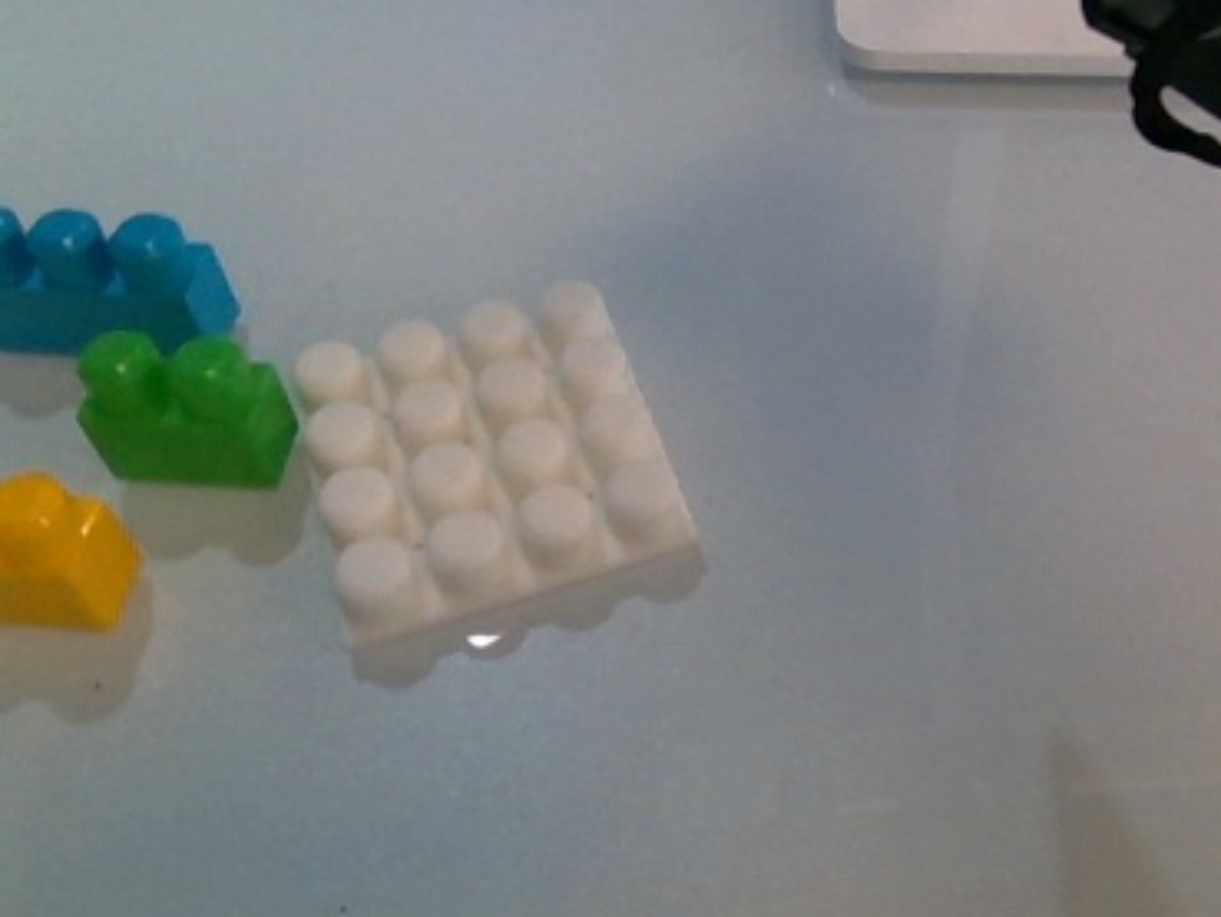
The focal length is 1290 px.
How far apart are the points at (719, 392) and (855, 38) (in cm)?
24.9
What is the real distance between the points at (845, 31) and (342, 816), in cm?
45.5
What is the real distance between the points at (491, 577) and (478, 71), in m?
0.324
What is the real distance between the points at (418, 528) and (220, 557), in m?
0.086
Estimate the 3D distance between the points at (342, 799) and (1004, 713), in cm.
22.9
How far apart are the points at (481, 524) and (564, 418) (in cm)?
5.5
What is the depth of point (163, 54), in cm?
67.9
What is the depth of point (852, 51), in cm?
67.4
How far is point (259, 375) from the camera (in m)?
0.482
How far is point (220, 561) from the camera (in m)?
0.490
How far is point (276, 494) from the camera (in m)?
0.476
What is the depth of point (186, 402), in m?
0.473
